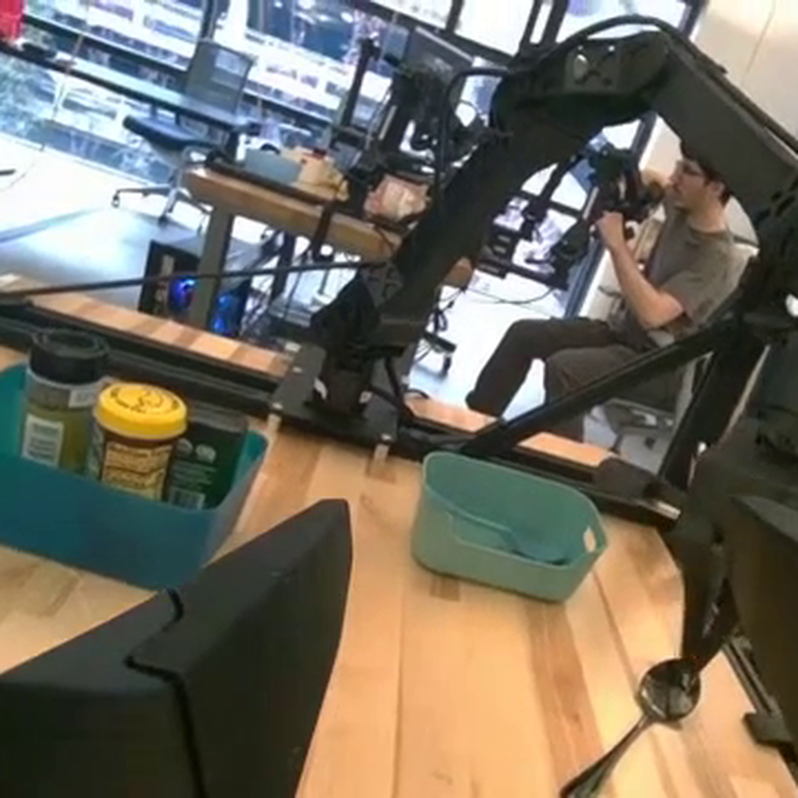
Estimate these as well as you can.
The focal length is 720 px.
Prompt: Would someone who claims the teal bin seen at (63, 499) lies left of the image centre be mistaken?
a) no
b) yes
Response: a

Prompt: To tow the teal bin seen at (63, 499) toward the nearer side edge of the picture, do you pull it left?
a) no
b) yes
Response: b

